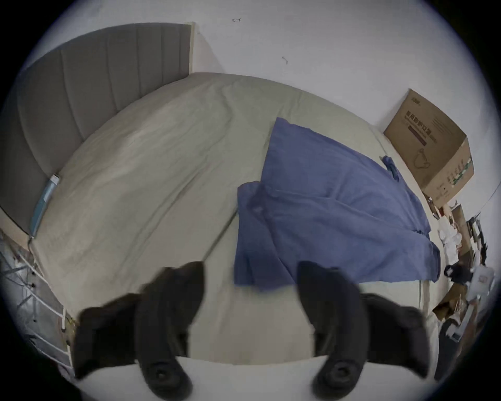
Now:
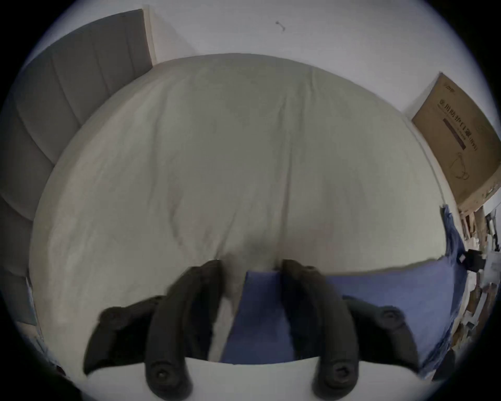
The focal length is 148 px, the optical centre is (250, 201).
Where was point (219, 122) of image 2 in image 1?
[258, 108]
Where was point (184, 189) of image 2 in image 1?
[250, 122]
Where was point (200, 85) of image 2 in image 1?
[241, 92]
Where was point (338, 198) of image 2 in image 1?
[306, 135]
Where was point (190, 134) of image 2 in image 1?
[246, 109]
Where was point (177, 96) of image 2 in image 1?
[231, 94]
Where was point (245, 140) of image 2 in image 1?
[270, 115]
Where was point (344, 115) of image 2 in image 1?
[315, 116]
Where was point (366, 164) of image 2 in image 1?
[321, 132]
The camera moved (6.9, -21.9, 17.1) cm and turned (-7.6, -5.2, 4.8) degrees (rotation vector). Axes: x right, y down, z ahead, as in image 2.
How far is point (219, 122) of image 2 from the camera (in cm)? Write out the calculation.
In image 1: (258, 108)
Lens distortion: too large to triangulate
Estimated depth ≈ 16.5 cm
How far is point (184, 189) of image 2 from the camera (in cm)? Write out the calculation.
In image 1: (250, 122)
Lens distortion: too large to triangulate
Estimated depth ≈ 12.4 cm
